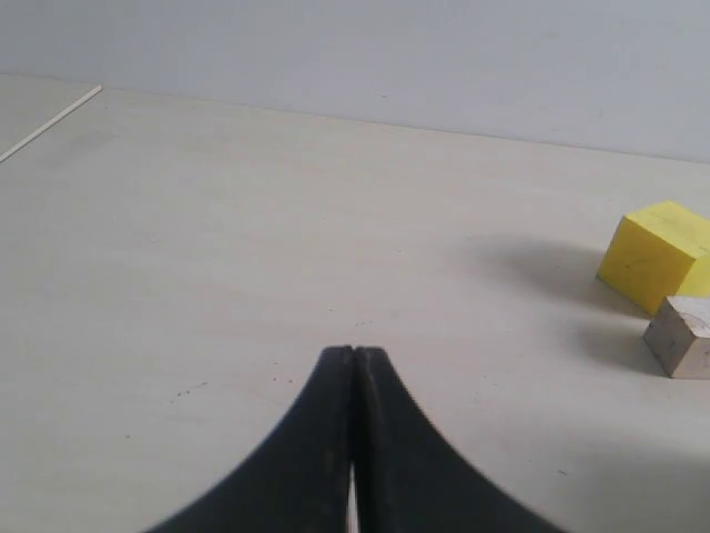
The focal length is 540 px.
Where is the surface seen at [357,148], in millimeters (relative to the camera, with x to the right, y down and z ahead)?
(5, -104, 606)

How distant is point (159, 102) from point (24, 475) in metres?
0.480

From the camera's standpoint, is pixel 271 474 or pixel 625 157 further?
pixel 625 157

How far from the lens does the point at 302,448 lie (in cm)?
7.7

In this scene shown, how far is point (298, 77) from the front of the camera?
2.102 feet

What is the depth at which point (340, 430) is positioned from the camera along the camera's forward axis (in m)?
0.083

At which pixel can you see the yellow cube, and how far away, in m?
[657, 259], 0.398 m

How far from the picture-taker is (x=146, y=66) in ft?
2.147

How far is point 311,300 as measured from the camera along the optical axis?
0.396 meters

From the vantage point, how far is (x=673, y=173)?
62.2cm

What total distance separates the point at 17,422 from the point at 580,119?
1.994ft

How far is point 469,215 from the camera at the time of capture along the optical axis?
1.674 feet

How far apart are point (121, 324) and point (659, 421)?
13.53 inches

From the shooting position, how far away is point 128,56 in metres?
0.649

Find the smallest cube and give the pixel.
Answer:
(682, 337)

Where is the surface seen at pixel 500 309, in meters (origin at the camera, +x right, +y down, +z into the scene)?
(0.110, 0.050, 0.406)

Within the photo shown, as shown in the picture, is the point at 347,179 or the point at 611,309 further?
the point at 347,179

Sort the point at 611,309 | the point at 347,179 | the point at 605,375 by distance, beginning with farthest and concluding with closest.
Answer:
the point at 347,179
the point at 611,309
the point at 605,375

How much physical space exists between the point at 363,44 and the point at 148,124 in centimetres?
25.3
